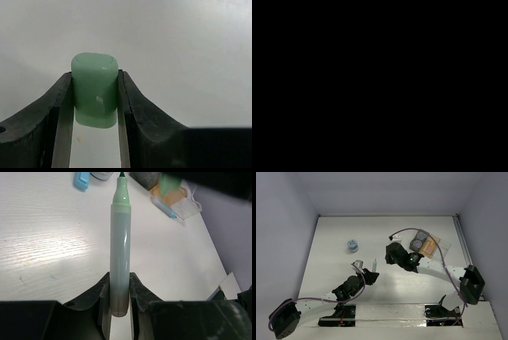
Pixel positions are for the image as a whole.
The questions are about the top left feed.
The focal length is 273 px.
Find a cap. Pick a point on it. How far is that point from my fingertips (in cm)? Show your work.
Where the fingertips would meet: at (96, 79), depth ~ 14.9 cm
Cap: at (94, 100), depth ~ 13.6 cm
Forward = object depth - fingertip depth = 13.6 - 14.9 = -1.3 cm
Right of the fingertips ~ 0.0 cm
Down from the fingertips ~ 0.9 cm
Distance = sqrt(forward**2 + right**2 + down**2) = sqrt((-1.3)**2 + 0.0**2 + 0.9**2) = 1.6 cm
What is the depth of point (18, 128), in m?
0.077
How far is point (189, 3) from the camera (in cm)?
27.8
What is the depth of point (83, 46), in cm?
30.1
